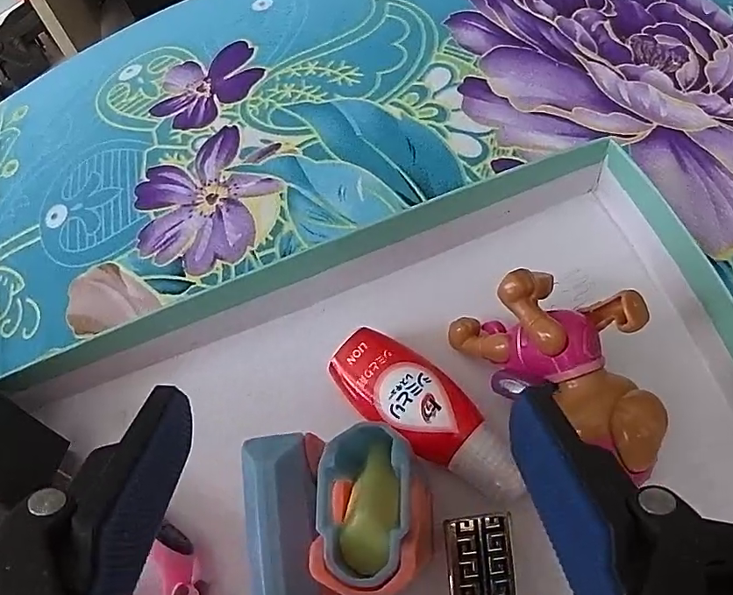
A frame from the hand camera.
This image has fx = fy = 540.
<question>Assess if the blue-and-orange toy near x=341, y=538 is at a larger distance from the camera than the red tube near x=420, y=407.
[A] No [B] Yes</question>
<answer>A</answer>
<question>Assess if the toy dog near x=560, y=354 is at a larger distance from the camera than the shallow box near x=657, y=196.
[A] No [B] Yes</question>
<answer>A</answer>
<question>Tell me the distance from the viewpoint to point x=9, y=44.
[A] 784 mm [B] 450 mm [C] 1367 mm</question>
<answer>A</answer>
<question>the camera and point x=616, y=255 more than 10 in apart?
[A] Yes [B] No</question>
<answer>B</answer>
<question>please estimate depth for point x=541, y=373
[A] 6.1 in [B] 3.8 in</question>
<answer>A</answer>
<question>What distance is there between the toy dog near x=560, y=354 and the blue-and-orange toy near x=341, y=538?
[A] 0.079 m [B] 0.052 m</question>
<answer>A</answer>
